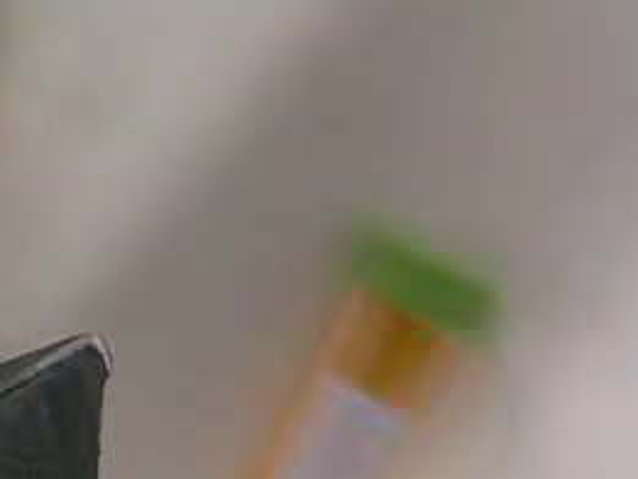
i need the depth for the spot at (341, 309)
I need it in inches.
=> About 7.7 in.
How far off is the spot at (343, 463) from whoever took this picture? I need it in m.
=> Depth: 0.195 m.
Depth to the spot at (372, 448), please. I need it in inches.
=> About 7.7 in.
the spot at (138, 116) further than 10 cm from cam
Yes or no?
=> Yes.
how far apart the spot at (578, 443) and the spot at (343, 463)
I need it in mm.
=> 48 mm
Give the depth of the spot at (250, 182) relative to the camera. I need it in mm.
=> Its depth is about 200 mm.
